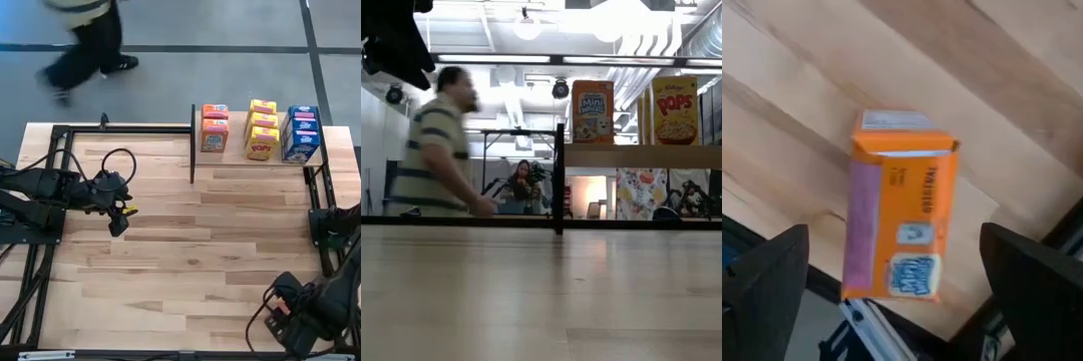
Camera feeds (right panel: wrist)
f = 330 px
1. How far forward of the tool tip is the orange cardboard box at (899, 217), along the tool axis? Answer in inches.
0.7
